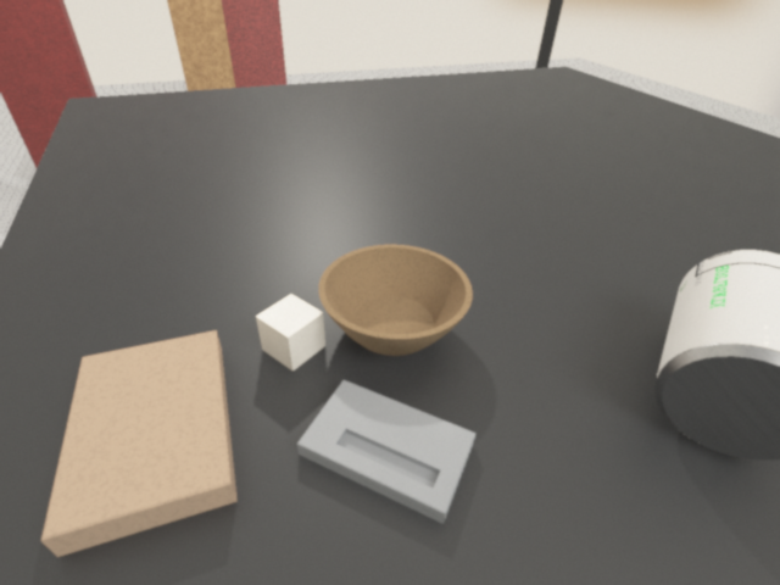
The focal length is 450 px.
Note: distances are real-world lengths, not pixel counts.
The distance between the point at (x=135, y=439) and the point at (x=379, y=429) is 12.1 cm.
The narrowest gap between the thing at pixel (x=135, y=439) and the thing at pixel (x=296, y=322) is 2.5 cm.
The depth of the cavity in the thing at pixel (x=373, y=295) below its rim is 3.2 cm.
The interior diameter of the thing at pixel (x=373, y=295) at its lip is 9.3 cm.
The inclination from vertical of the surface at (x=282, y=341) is 1 degree.
